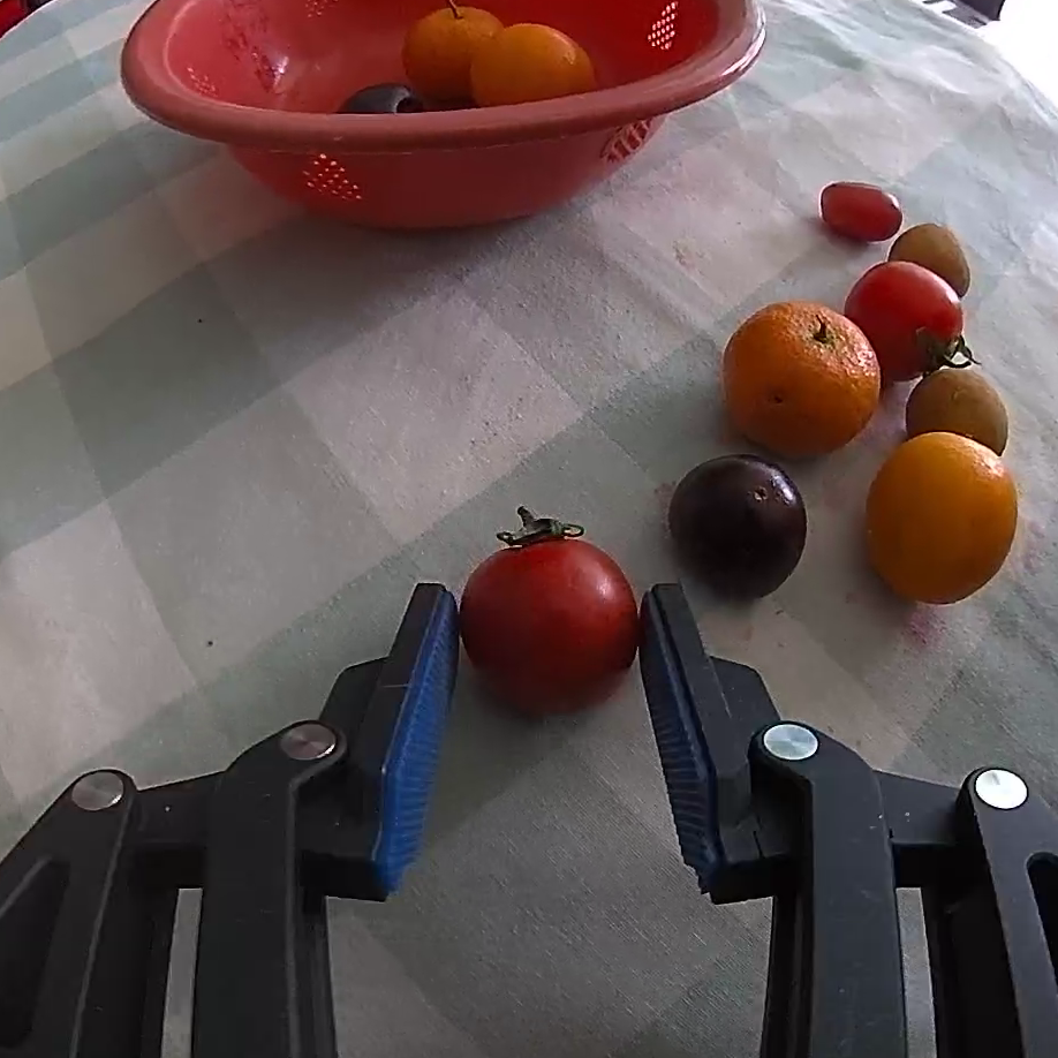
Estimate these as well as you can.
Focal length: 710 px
Q1. Where should a robot be, left or right of the red perforated bowl at (251, 54), to push it away from the side edge of the picture it's nearest?
A1. left

Q2. Suppose a robot must pull the red perforated bowl at (251, 54), not push it, so it lines up with the image centre. Which side of the red perforated bowl at (251, 54) should the gripper hold, left or right?
A2. right

Q3. Would 'it's to the right of the red tomato at (545, 611)' be a correct hint for locating the orange at (943, 496) in this photo?
A3. yes

Q4. If a vertical line swept across the image from left to right, which would it hit last: the orange at (943, 496) or the red tomato at (545, 611)?
A4. the orange

